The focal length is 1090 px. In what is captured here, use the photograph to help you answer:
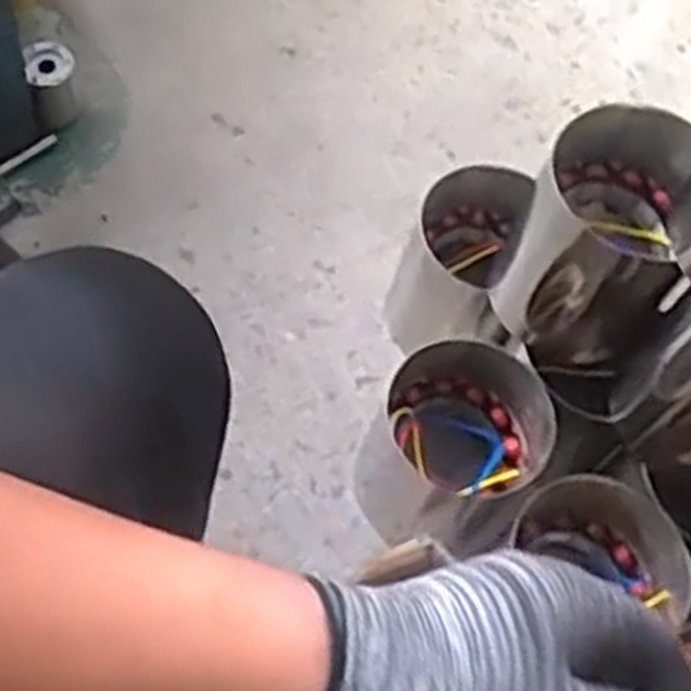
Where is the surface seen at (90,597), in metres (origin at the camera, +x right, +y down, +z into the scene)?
(-0.088, 0.086, 0.377)

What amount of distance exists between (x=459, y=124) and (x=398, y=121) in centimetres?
6.3

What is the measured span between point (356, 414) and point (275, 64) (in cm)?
38.7

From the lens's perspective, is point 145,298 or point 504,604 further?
point 145,298

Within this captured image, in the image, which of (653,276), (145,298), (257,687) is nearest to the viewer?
(257,687)

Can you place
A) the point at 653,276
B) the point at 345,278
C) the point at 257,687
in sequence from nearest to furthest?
the point at 257,687, the point at 653,276, the point at 345,278

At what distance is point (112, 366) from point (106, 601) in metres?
0.14

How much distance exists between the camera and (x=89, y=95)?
3.435 feet

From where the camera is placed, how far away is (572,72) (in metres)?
1.17

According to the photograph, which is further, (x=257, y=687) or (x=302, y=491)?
(x=302, y=491)

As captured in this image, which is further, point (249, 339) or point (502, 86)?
point (502, 86)

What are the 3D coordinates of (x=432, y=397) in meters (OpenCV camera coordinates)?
(0.067, 0.040, 0.878)

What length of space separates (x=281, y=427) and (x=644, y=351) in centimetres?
30.7

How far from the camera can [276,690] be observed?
0.40m

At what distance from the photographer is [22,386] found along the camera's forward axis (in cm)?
47.8

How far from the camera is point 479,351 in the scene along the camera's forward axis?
860 mm

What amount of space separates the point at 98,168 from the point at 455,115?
1.195 feet

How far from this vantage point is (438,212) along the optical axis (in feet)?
3.07

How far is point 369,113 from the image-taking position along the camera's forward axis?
1094 millimetres

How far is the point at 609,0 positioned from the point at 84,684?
104.6 centimetres

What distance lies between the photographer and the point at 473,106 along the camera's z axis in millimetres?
1112

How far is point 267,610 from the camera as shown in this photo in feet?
1.30

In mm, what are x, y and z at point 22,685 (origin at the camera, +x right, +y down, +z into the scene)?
(-111, 116, 374)
